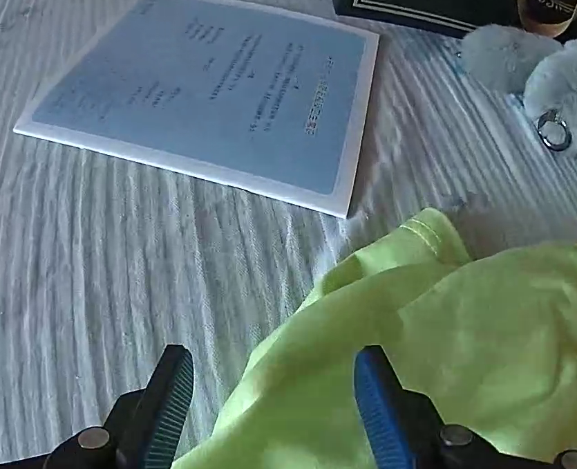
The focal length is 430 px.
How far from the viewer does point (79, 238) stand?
177 mm

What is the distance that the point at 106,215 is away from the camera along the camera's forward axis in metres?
0.18

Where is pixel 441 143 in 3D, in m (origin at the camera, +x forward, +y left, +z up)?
(0.238, -0.091, 0.054)

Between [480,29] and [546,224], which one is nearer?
[546,224]

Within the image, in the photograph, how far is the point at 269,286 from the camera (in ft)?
0.59

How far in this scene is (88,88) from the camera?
0.722 feet

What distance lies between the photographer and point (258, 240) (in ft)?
0.62

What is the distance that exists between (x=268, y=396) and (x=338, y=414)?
0.077 ft

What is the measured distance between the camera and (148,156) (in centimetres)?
20.1

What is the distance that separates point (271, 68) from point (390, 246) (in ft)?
0.45

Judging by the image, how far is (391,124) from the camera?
0.783ft

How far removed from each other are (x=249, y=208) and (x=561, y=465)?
0.535 ft

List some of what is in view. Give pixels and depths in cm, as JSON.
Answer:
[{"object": "lime-green T-shirt", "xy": [517, 400], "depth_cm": 14.1}, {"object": "blue booklet", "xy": [206, 88], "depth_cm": 23.0}]

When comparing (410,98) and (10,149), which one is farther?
(410,98)

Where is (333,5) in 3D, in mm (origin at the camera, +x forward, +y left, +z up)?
(303, -37, 182)

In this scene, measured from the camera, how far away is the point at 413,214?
20.9 cm

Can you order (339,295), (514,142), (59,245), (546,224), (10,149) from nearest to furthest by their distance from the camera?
1. (339,295)
2. (59,245)
3. (10,149)
4. (546,224)
5. (514,142)
